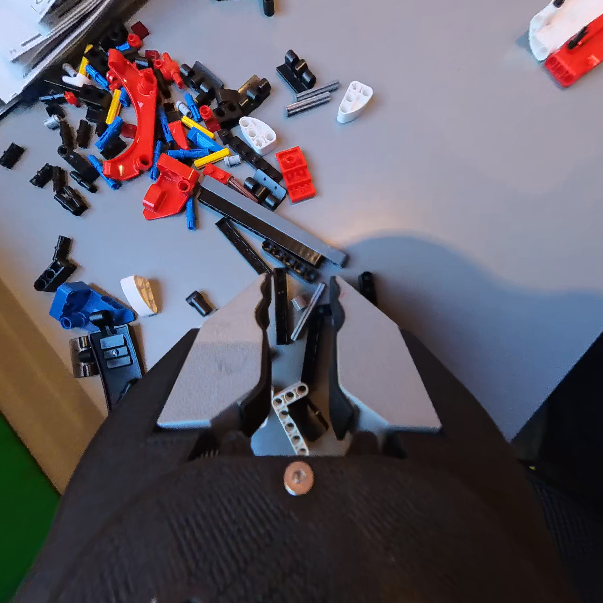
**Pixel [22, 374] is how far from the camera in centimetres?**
15.5

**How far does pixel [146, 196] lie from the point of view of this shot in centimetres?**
15.4

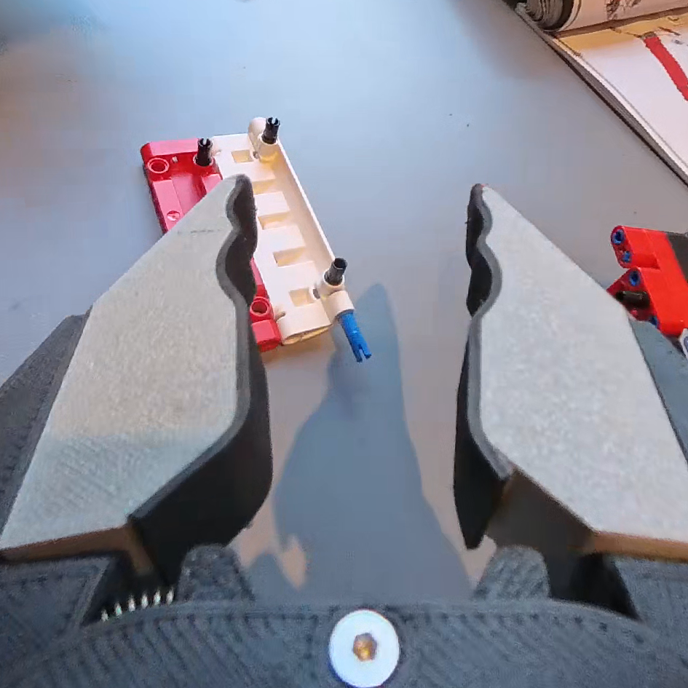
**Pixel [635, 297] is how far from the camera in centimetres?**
17.9

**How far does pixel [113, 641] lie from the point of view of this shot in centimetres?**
5.6

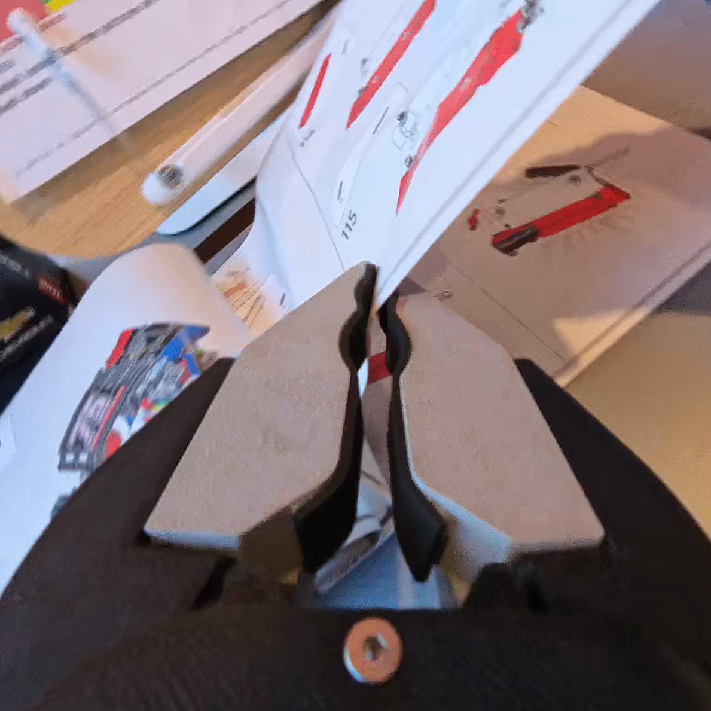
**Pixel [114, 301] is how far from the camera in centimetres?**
25.4

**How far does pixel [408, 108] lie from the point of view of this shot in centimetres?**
14.3

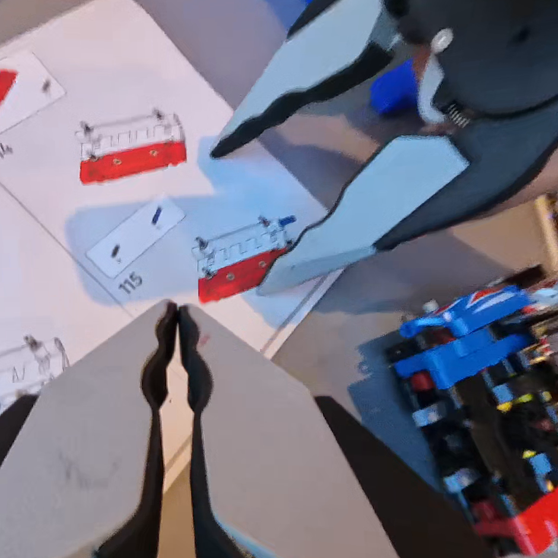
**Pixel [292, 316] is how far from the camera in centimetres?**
24.7

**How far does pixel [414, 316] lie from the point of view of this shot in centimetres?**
29.4

